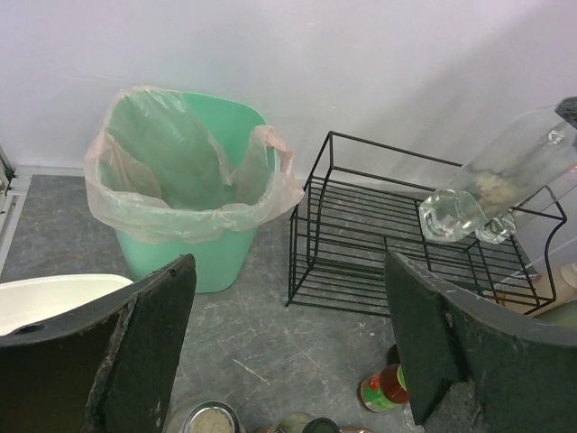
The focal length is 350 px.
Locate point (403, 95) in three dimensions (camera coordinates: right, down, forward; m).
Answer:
(0.219, -0.244, 0.704)

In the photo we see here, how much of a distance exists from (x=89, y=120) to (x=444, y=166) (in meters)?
0.810

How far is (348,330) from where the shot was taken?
2.097 ft

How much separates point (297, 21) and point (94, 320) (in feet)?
1.893

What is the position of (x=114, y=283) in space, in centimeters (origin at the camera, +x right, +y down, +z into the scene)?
(-26.0, 9.6, 50.8)

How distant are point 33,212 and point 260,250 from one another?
406 mm

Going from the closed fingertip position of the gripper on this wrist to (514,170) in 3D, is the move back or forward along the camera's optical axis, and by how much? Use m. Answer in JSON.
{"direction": "forward", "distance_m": 0.199}

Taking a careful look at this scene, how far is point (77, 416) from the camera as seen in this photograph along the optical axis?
7.0cm

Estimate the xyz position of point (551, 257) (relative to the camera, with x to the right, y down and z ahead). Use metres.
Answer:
(0.481, 0.075, 0.653)

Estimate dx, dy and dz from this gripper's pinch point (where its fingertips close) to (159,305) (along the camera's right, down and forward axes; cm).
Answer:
(-3.9, 0.8, -4.1)

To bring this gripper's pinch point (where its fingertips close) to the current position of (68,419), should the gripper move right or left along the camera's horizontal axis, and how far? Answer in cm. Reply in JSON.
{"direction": "left", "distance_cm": 4.2}

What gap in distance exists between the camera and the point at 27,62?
0.529m

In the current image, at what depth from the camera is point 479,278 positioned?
0.799 m

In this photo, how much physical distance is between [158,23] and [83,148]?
0.300 meters

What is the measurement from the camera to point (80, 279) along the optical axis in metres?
0.492

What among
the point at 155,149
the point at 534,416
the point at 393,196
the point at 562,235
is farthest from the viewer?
the point at 393,196

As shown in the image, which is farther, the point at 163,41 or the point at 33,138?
the point at 33,138

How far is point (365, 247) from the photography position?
73.9 cm

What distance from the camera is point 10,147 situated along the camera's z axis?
2.105ft

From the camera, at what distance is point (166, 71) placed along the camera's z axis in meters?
0.579

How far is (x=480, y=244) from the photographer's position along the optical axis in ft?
2.842

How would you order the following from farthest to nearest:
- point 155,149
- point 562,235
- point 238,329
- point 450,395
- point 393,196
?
point 393,196, point 562,235, point 238,329, point 155,149, point 450,395

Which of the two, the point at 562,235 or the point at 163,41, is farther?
the point at 562,235

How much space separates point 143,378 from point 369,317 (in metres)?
0.615

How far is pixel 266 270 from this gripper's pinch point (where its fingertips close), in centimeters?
52.9

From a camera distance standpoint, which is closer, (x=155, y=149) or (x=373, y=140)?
(x=155, y=149)

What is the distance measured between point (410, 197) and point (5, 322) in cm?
84.4
